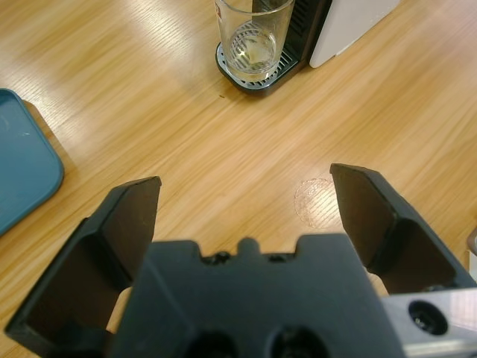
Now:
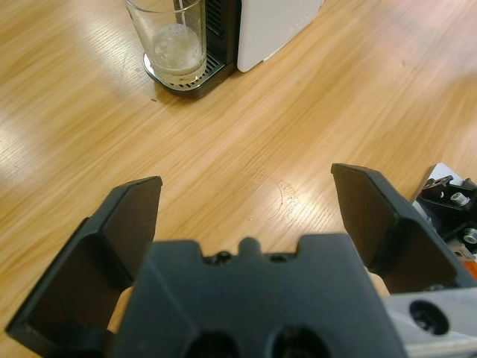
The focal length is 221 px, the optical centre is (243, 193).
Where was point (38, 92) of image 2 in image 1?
[113, 83]
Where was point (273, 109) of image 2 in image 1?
[342, 109]
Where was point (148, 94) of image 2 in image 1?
[217, 90]
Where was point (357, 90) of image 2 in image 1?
[437, 92]
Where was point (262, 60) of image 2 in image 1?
[335, 55]
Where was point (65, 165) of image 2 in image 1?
[141, 158]
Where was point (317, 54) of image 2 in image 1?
[395, 49]
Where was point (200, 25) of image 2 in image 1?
[285, 24]
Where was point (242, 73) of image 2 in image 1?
[312, 69]
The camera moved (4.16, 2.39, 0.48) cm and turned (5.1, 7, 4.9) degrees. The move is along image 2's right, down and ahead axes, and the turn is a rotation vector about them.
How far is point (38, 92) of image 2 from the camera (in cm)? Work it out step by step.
Match in image 1: (113, 83)
Lens distortion: too large to triangulate
Depth by eye ≈ 26.5 cm
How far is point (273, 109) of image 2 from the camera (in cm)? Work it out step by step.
Match in image 1: (342, 109)
Lens distortion: small
Corrected for the turn = (342, 109) rotated by (-5.1, -7, -4.9) degrees = (303, 127)
Disparity in x = 303 - 273 = 30 px
Pixels from centre = 303 - 243 = 60 px
Depth = (focal length × move right - pixels from centre × move ahead) / disparity = (221 × 4.16 - 60 × 0.48) / 30 = (919.36 - 28.8) / 30 = 890.56 / 30 = 29.7 cm
